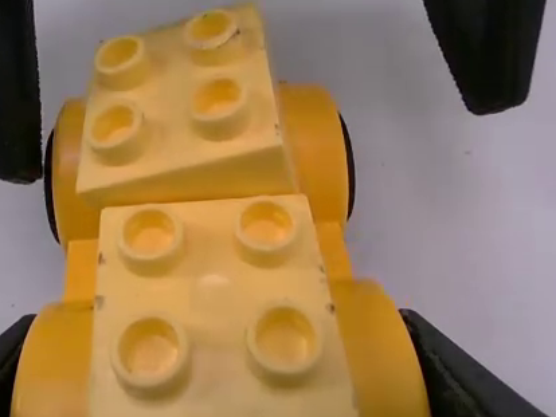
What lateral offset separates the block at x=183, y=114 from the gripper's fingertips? Left: 0.6 cm
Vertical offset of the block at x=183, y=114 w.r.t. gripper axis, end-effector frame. Up: 4.0 cm
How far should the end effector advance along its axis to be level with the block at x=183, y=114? About 1.2 cm
